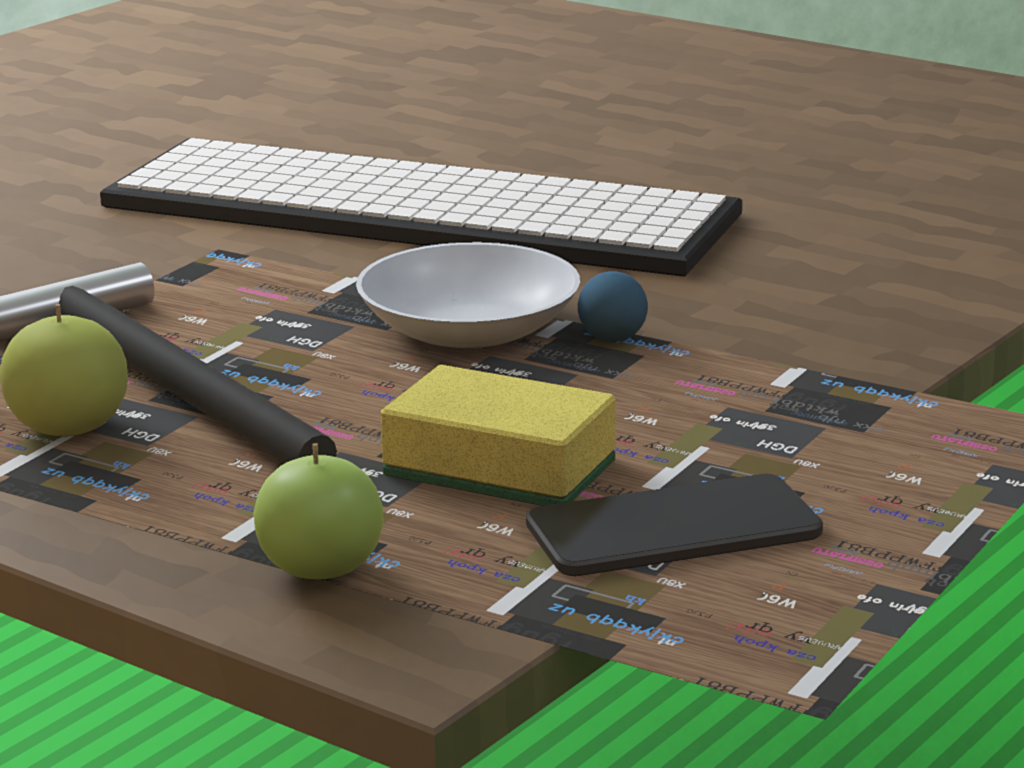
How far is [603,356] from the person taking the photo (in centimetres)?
147.4

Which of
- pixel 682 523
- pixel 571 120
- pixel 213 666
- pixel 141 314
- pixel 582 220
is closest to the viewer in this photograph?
pixel 213 666

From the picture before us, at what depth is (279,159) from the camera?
1785 millimetres

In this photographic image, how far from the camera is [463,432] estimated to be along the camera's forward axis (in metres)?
1.29

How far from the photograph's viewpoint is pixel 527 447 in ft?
4.19

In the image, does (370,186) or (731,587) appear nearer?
(731,587)

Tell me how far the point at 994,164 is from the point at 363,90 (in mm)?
523

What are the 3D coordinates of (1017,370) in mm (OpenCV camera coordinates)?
(725, -19, 3520)

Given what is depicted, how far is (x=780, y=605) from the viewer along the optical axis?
1182mm

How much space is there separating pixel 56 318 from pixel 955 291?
574mm

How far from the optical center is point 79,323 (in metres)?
1.36

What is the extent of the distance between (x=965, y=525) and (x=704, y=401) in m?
0.20

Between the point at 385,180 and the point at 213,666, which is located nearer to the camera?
the point at 213,666

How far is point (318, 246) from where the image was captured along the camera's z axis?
1.66 metres

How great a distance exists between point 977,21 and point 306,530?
354.5 cm

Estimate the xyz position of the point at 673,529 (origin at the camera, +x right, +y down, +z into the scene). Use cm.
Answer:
(8.2, 7.4, 124.0)

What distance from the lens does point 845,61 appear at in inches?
81.43
